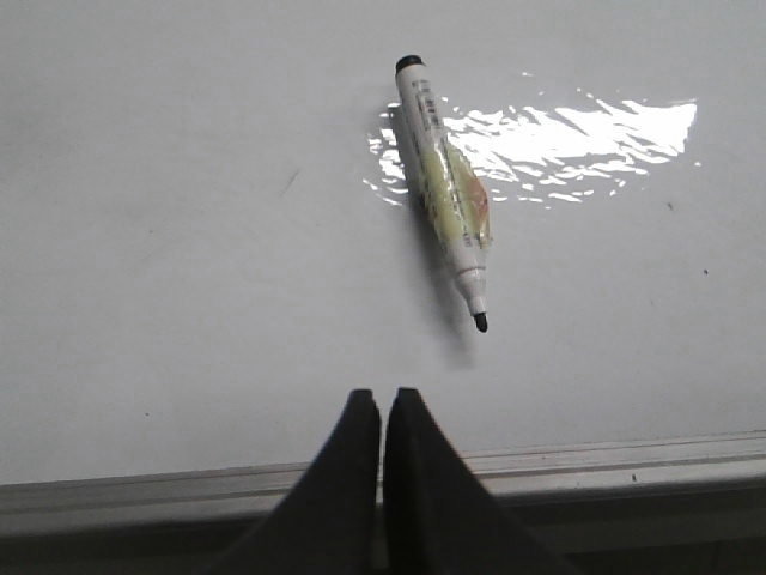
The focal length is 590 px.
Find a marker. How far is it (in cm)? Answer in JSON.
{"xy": [453, 194], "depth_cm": 24.9}
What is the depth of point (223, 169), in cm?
27.8
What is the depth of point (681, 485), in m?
0.236
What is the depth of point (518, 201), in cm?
27.6
